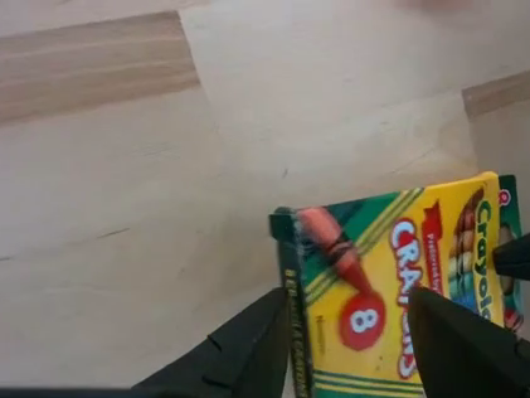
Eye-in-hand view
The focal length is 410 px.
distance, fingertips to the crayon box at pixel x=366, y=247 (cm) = 2.0
